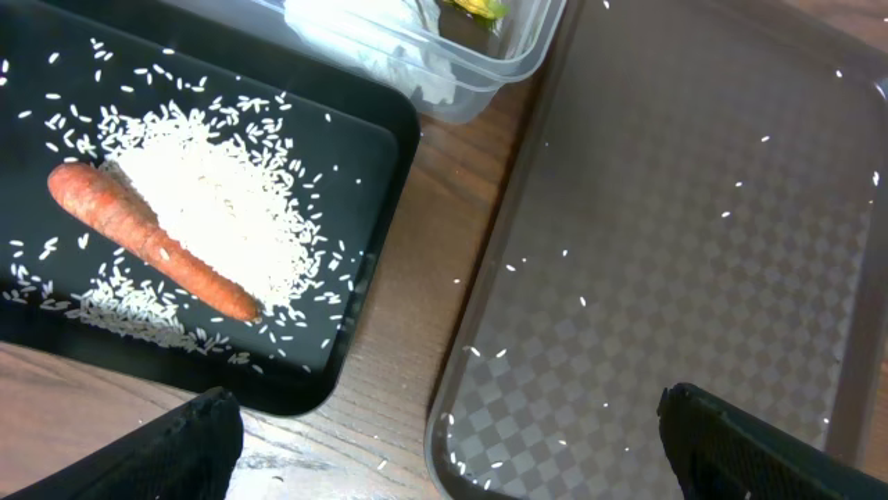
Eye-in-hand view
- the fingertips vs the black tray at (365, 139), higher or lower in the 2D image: lower
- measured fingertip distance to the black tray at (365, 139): 22.4 cm
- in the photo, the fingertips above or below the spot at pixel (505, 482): above
